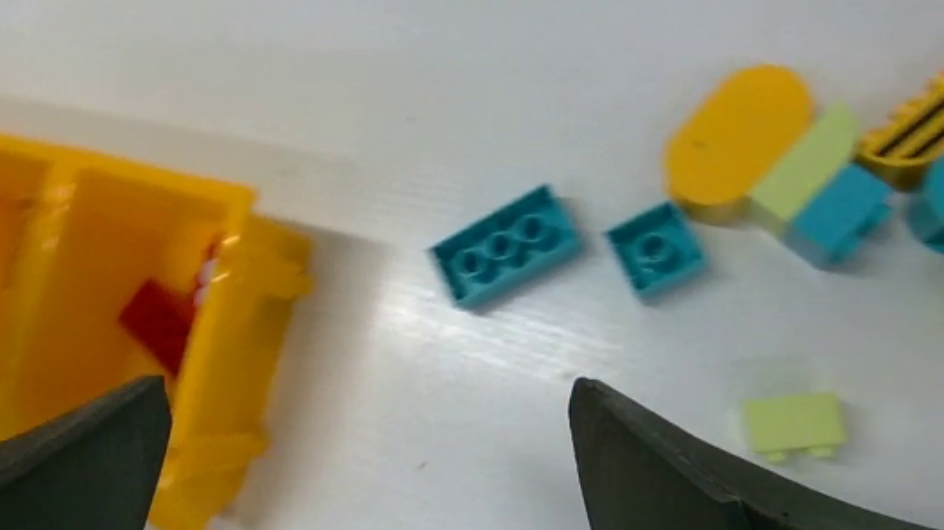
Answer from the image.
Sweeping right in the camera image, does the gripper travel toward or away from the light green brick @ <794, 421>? toward
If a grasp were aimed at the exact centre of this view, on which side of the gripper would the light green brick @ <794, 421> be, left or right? right
